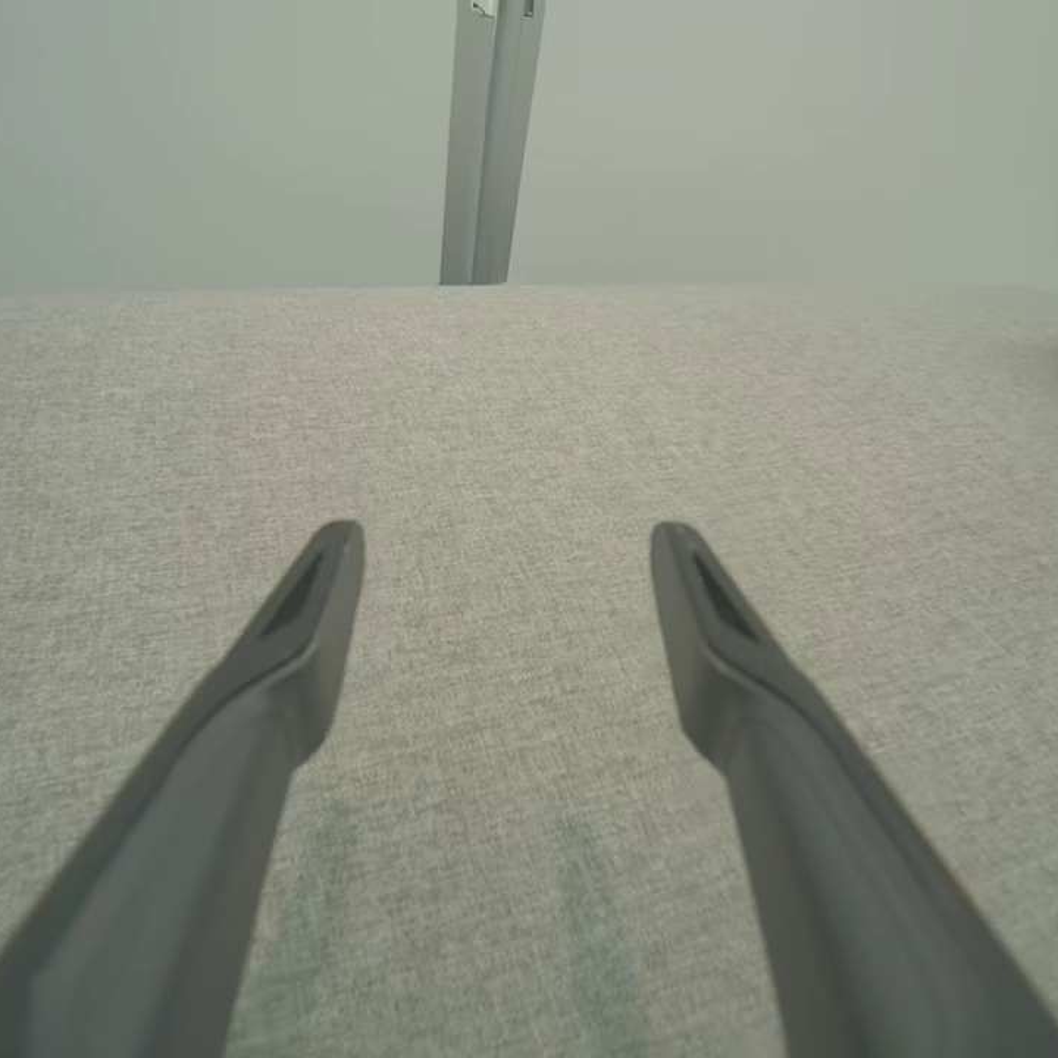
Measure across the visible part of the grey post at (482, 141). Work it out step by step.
Real size ≈ 6.6 cm
Edges: (448, 139), (524, 144)
Size in the image = sqrt((524 - 448)^2 + (144 - 139)^2) = 76 px
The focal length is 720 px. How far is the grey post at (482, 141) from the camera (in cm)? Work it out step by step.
Distance = focal length * real size / size in the image = 720 * 6.6 / 76 = 62.5 cm
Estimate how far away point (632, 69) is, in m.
0.60
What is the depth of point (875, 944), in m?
0.06
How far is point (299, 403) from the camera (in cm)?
24.1
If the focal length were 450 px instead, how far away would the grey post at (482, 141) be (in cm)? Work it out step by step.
Distance = focal length * real size / size in the image = 450 * 6.6 / 76 = 39.1 cm
